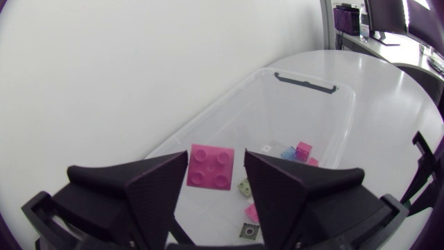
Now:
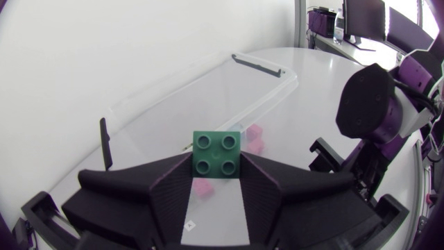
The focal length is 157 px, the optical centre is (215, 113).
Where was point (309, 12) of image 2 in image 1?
[334, 10]
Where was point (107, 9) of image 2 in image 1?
[131, 25]
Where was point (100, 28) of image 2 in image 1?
[125, 47]
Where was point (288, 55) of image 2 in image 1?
[319, 59]
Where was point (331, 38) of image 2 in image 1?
[357, 36]
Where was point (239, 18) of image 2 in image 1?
[268, 24]
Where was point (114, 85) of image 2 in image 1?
[146, 104]
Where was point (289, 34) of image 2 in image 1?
[316, 35]
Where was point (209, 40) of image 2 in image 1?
[241, 50]
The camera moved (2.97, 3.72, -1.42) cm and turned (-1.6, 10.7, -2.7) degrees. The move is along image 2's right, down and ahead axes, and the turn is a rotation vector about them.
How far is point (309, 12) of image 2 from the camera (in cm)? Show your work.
In image 1: (334, 10)
Lens distortion: too large to triangulate
Estimated depth ≈ 95.9 cm
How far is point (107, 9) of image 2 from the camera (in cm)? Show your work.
In image 1: (131, 25)
Lens distortion: too large to triangulate
Estimated depth ≈ 28.0 cm
